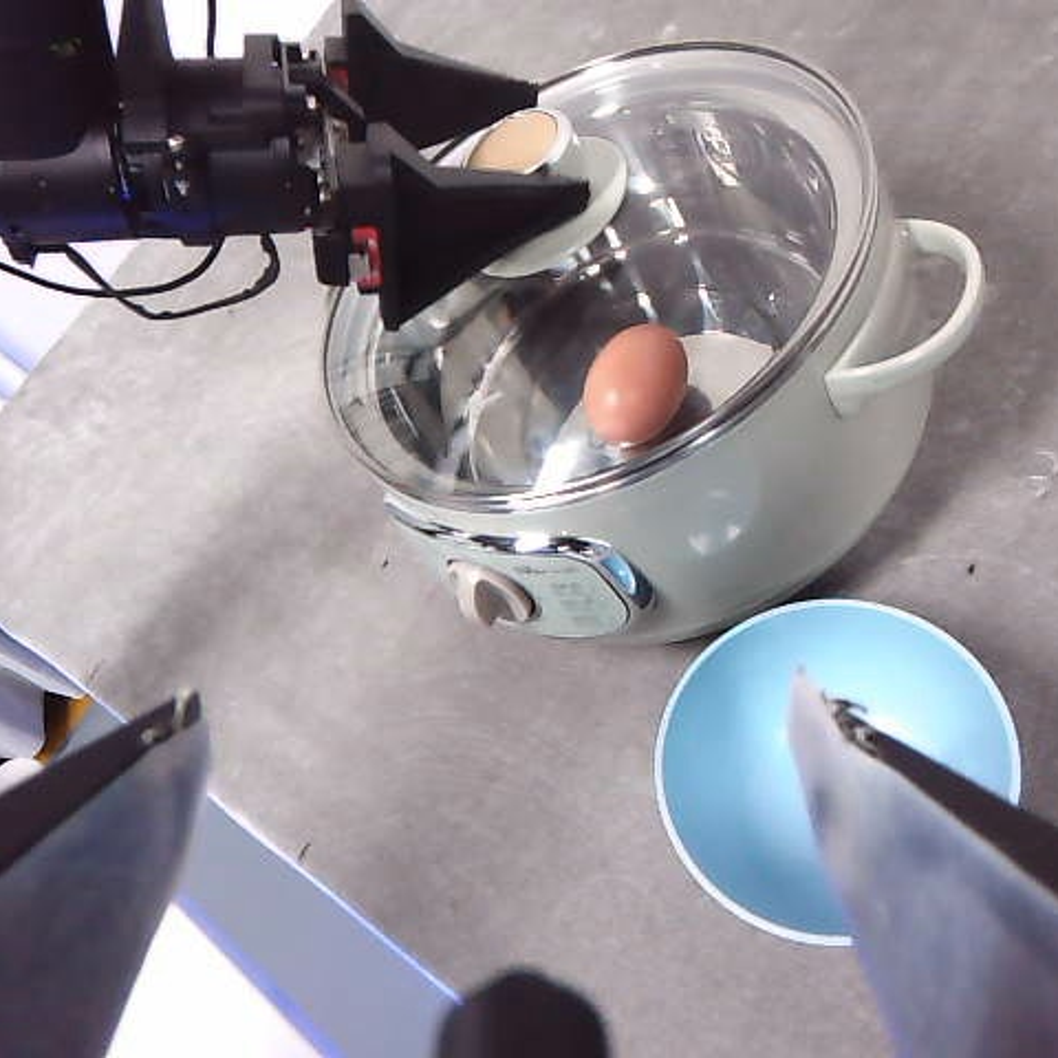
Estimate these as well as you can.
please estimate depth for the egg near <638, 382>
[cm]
41.8 cm.
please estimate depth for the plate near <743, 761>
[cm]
38.1 cm.
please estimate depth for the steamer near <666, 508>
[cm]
33.9 cm.
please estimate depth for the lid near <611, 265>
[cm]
46.9 cm.
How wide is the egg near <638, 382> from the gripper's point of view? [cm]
4.1 cm.
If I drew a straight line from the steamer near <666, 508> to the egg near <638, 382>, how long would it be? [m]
0.096 m.
